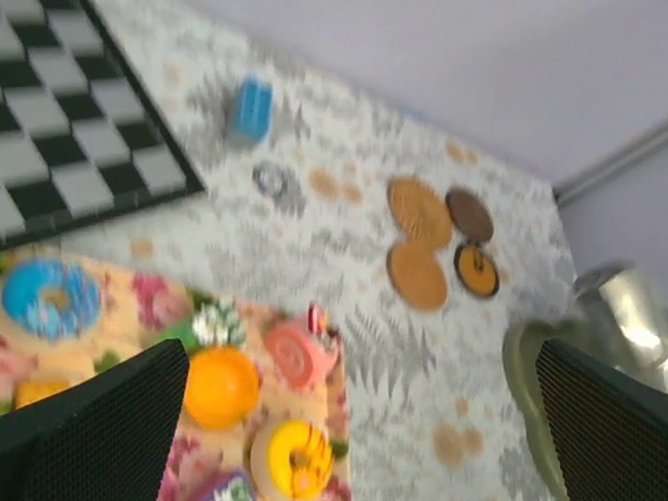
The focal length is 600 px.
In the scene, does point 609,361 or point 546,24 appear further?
point 546,24

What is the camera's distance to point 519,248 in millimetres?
870

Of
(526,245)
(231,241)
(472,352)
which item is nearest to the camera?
(231,241)

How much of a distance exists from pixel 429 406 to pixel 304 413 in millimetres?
161

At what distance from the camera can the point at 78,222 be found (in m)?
0.462

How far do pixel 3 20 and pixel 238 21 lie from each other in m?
0.266

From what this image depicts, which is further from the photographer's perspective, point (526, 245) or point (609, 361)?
point (526, 245)

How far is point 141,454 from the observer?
11.9cm

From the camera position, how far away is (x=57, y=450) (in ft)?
0.290

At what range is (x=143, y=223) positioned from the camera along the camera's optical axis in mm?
518

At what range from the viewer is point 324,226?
645mm

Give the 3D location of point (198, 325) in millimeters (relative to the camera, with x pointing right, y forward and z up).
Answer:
(-102, 456, -58)

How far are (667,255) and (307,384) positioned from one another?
2.238 feet

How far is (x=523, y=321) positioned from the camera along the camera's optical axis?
0.791 metres

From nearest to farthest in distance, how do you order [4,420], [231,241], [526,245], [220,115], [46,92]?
[4,420], [46,92], [231,241], [220,115], [526,245]

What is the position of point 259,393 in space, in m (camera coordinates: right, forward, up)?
(-0.062, 0.501, -0.121)

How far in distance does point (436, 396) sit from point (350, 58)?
1.418 ft

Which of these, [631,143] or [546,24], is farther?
[631,143]

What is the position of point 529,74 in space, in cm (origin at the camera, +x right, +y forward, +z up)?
(27.0, 81.2, 24.3)

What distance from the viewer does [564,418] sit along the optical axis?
0.124m

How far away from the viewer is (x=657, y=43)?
2.555 feet

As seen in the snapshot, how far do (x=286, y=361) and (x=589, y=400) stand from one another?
1.372ft

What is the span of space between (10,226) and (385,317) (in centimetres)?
36.1
